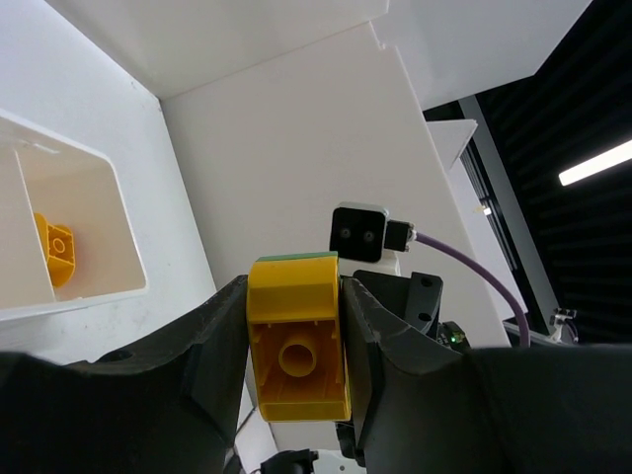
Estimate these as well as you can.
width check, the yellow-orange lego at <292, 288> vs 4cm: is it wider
no
